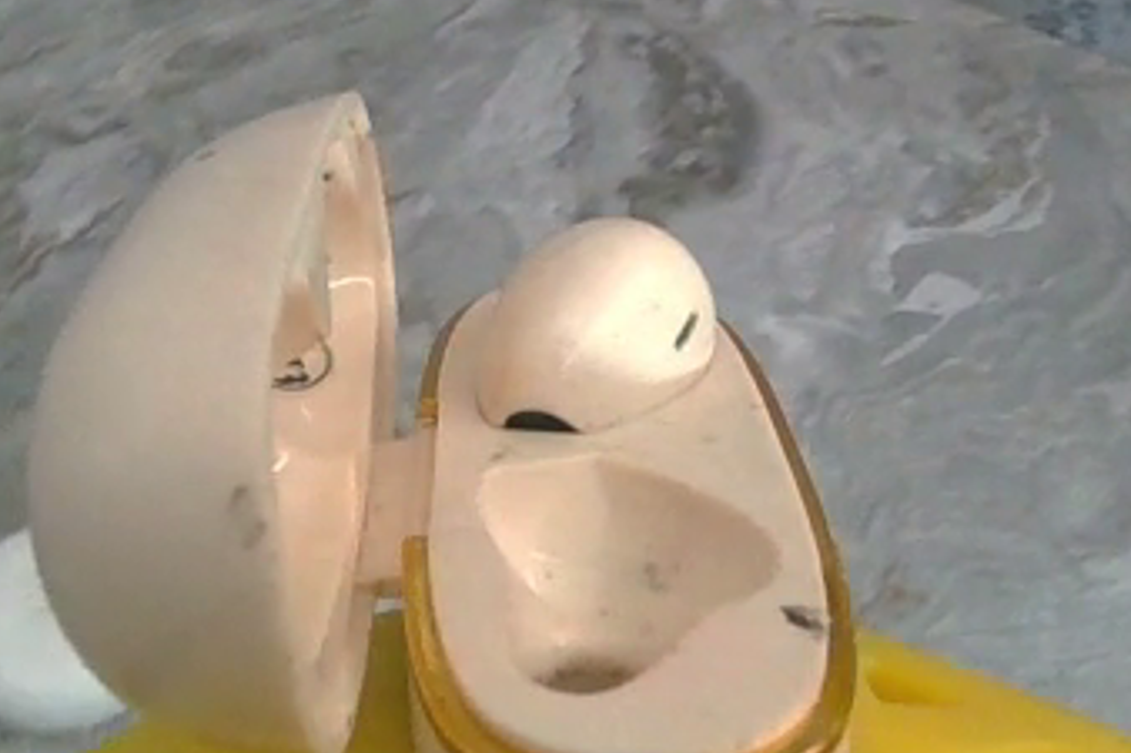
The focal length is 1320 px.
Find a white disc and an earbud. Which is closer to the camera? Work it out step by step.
White disc: at (15, 657), depth ≈ 28.3 cm
Earbud: at (600, 329), depth ≈ 7.2 cm
Comparison: 7.2 < 28.3
Closer: earbud
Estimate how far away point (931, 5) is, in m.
0.633
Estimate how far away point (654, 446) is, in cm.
7.0
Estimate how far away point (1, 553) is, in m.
0.294
